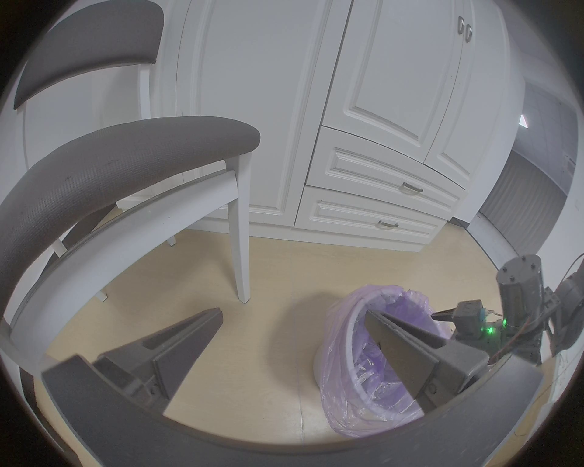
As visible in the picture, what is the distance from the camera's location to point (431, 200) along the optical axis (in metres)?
0.526

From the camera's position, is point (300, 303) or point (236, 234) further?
point (300, 303)

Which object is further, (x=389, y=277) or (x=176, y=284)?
(x=389, y=277)

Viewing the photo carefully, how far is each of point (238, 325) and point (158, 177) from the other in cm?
41.9

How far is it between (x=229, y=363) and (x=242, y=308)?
0.512ft

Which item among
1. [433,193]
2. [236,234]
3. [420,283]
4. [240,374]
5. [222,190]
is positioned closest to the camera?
[222,190]

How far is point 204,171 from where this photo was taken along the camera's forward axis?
0.432 metres

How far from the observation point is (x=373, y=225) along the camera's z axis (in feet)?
2.032

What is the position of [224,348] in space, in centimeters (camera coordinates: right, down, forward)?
(-16.9, 29.0, 32.7)

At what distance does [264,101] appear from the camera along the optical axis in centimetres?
31.9

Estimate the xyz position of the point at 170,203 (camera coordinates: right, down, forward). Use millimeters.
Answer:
(-112, -28, 122)

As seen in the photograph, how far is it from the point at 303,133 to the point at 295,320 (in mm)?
526

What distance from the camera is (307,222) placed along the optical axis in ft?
1.950

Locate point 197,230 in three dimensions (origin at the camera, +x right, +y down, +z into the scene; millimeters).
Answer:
(-395, -16, 605)

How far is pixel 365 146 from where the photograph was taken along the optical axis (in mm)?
400

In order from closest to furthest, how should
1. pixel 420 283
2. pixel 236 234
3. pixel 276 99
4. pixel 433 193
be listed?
1. pixel 236 234
2. pixel 276 99
3. pixel 433 193
4. pixel 420 283

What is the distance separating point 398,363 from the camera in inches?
2.07

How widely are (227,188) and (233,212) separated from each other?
0.051 metres

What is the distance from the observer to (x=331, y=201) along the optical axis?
1.750 ft

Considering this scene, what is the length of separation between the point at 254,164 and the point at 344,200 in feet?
1.052

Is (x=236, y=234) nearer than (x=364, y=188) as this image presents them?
Yes

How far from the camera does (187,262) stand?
0.487m

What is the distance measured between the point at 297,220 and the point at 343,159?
0.268 meters
